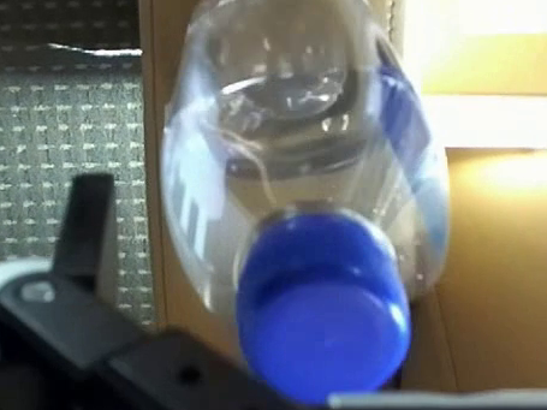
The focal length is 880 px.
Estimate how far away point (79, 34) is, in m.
1.01
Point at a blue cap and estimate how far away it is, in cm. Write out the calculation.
Location: (320, 290)
Opposite edges: (237, 326), (401, 285)
Size in the image = √((401 - 237)² + (326 - 285)²) = 169 px
Real size ≈ 3.0 cm
Depth = focal length × real size / size in the image = 880 × 3.0 / 169 = 15.6 cm
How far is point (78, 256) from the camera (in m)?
0.13
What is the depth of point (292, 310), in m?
0.15
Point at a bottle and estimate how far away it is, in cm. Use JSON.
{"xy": [337, 242], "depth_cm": 15.7}
